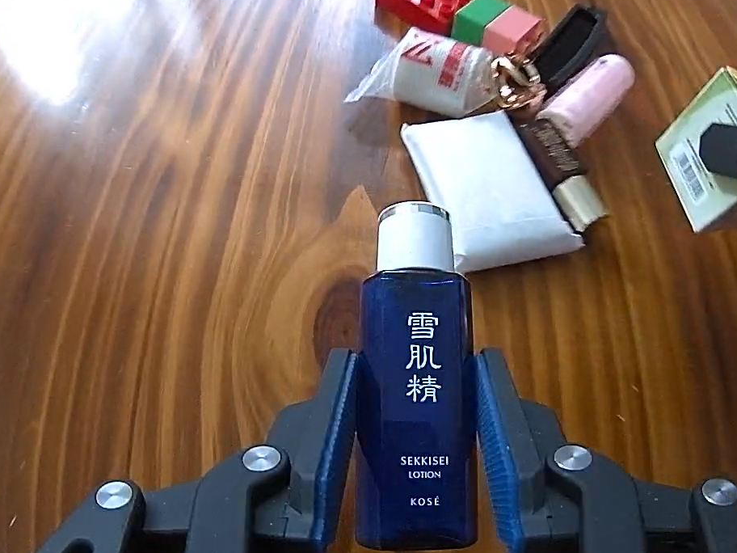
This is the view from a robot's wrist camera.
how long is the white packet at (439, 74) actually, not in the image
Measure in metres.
0.056m

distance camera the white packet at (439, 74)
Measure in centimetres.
22.2cm

